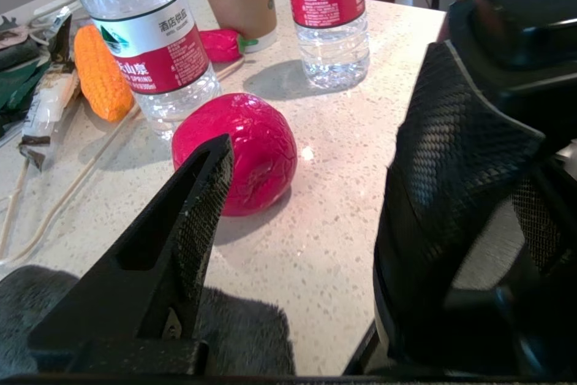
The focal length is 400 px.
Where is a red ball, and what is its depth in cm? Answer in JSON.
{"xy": [237, 114], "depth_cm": 24.4}
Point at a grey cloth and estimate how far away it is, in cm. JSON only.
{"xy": [240, 325], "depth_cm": 19.3}
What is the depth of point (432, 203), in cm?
8.7
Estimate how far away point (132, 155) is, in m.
0.338
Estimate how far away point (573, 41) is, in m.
0.069
